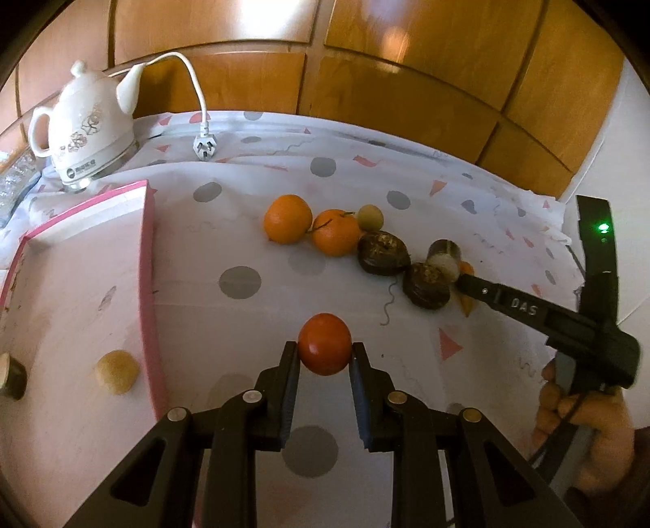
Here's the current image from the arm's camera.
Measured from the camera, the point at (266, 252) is 7.5 in away.
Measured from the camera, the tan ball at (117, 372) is 3.6 in away.
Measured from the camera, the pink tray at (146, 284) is 5.2 in away.
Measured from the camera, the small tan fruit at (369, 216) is 8.9 in away.
